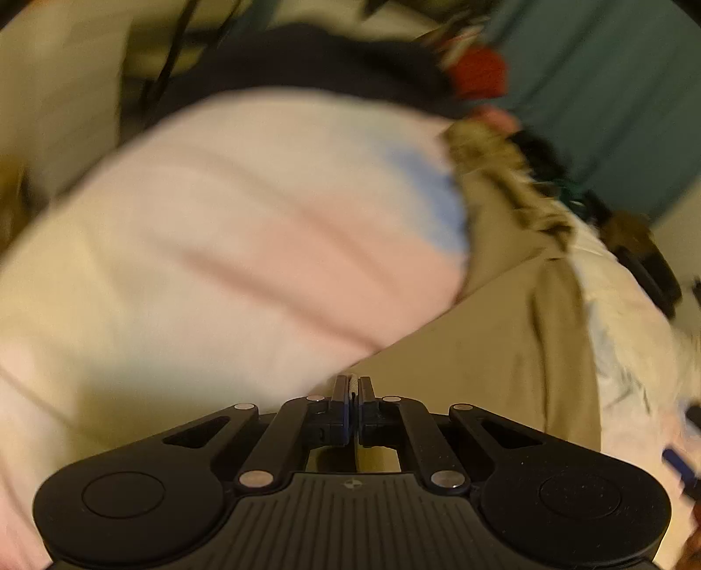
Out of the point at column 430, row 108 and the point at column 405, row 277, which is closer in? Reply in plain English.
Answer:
Comparing the point at column 430, row 108 and the point at column 405, row 277, the smaller distance from the camera belongs to the point at column 405, row 277.
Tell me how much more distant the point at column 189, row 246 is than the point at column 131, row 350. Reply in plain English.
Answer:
The offset in depth of the point at column 189, row 246 relative to the point at column 131, row 350 is 0.041 metres.
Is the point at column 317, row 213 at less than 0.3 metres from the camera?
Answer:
yes
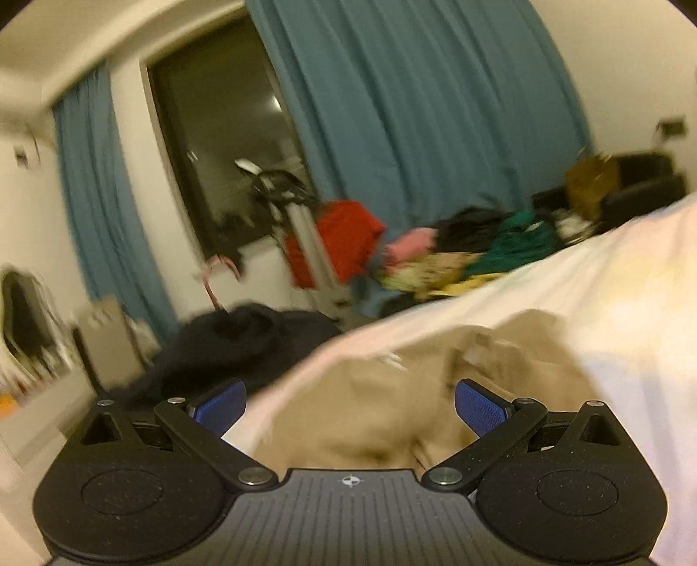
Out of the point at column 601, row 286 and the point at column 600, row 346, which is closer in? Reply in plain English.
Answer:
Comparing the point at column 601, row 286 and the point at column 600, row 346, the smaller distance from the camera belongs to the point at column 600, row 346.
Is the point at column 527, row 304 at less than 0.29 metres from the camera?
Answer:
no
